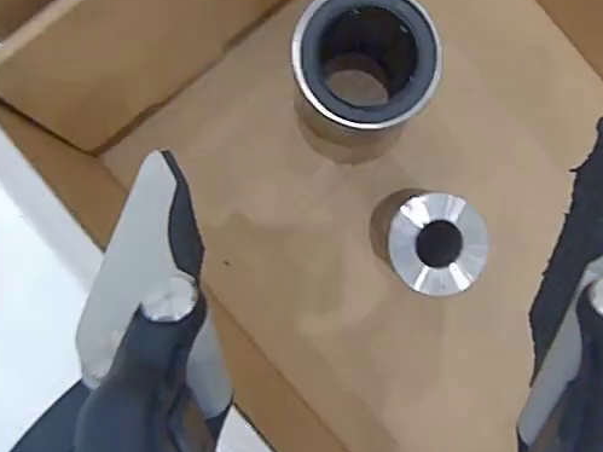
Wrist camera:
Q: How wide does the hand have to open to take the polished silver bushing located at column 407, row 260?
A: 1.5 inches
